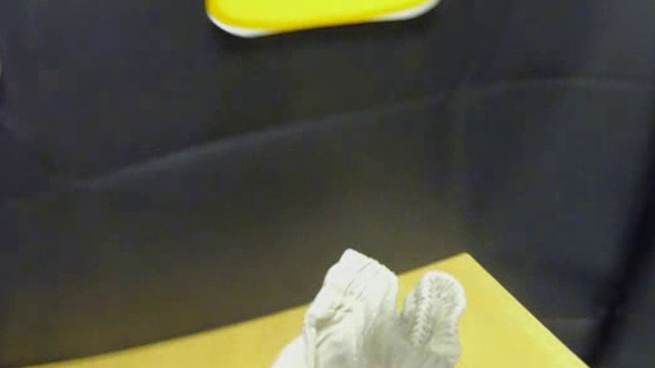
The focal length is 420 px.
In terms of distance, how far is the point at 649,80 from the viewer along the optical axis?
0.39m

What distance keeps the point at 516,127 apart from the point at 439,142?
0.332 feet

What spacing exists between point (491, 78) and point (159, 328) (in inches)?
19.18

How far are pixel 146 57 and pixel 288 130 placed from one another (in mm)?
142

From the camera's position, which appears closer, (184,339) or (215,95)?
(215,95)

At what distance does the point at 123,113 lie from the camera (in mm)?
302

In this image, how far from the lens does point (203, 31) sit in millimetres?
281

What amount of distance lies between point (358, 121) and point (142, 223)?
0.763ft

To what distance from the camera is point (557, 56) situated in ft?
1.21

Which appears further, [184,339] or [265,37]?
[184,339]

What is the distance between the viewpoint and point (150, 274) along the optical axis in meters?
0.40

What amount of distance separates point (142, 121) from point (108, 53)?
0.234 feet

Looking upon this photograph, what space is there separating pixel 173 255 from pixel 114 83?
0.20 m

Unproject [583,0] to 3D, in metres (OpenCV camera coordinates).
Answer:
(0.260, -0.234, 0.331)

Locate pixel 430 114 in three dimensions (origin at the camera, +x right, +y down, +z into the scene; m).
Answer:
(0.097, -0.076, 0.375)

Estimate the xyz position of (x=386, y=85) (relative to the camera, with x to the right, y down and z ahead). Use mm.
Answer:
(49, -99, 346)

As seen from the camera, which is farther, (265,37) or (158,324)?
(158,324)

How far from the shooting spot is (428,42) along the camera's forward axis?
0.33m

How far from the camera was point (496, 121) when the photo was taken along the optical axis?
0.40 m

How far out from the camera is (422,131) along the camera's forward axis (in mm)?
384

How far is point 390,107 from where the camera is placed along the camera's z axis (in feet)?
1.18
